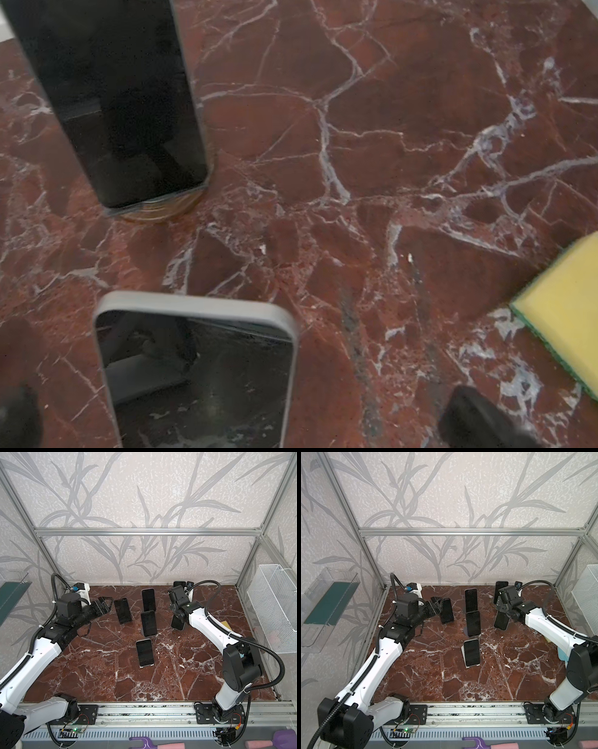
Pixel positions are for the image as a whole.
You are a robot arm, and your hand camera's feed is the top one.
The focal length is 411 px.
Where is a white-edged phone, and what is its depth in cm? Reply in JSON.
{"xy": [196, 404], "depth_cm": 16.0}
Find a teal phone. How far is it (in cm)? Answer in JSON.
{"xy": [104, 63], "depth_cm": 19.7}
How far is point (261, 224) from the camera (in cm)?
29.9
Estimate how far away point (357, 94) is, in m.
0.337
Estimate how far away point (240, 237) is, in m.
0.295
